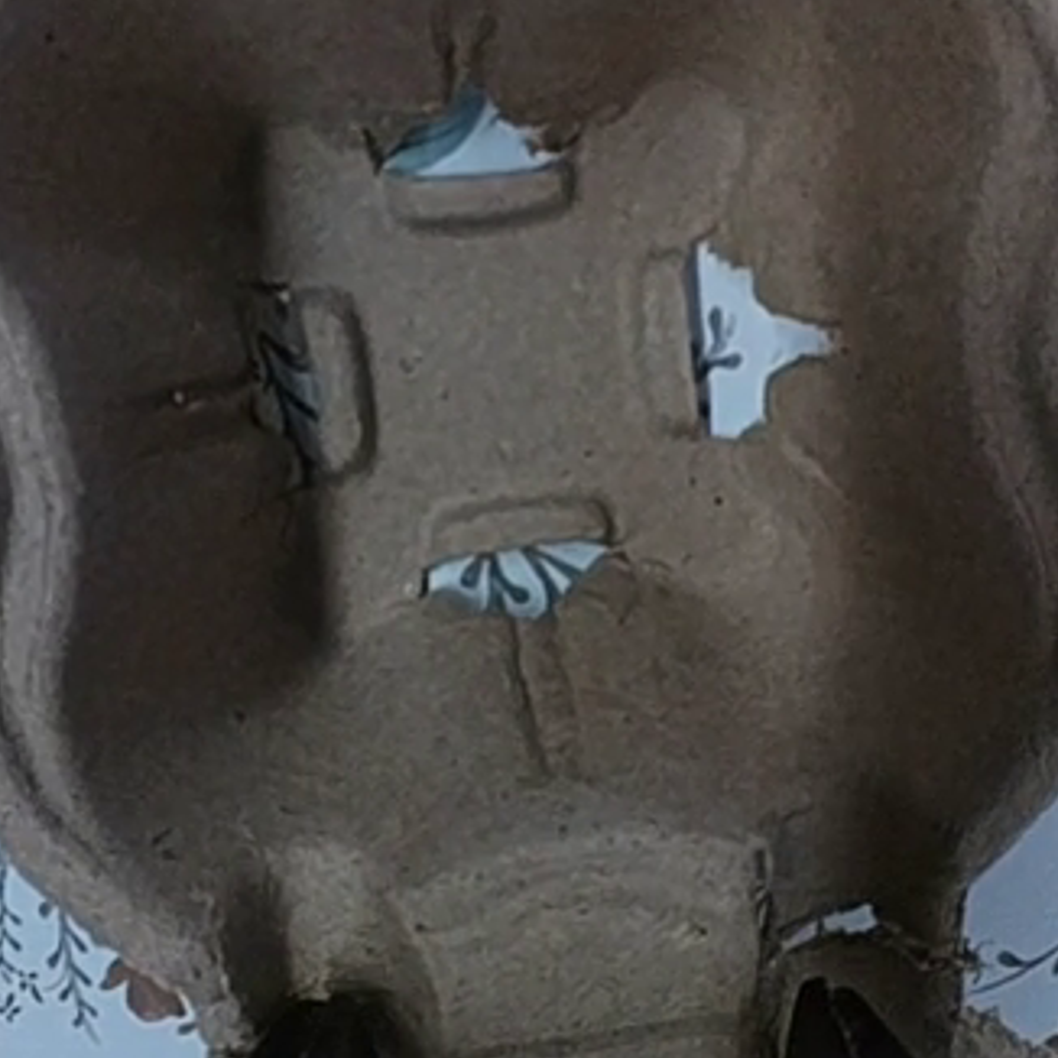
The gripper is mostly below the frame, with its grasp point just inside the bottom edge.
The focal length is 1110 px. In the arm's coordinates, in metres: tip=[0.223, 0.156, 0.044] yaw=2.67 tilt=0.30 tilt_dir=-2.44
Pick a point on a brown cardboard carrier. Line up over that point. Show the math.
Brown cardboard carrier: pixel (806, 47)
Where the gripper would land: (571, 1045)
Gap right in the picture ≈ 0.024 m
Gap up in the picture ≈ 0.090 m
Picture right, in the arm's axes = (cos(yaw), sin(yaw)) = (cos(2.67), sin(2.67)) = (-0.891, 0.454)
Picture up, in the arm's axes = (-sin(yaw), cos(yaw)) = (-0.454, -0.891)
Move = gap right × picture right + gap up × picture up = 0.024 × (-0.891, 0.454) + 0.090 × (-0.454, -0.891) = (-0.062, -0.069) m
Goal = tip + move = (0.223, 0.156) + (-0.062, -0.069) = (0.161, 0.087) m
Distance to move = √((-0.062)² + (-0.069)²) = 0.093 m
Lined up before the move (within 0.02 m)? 0.093 ≥ 0.02, so no
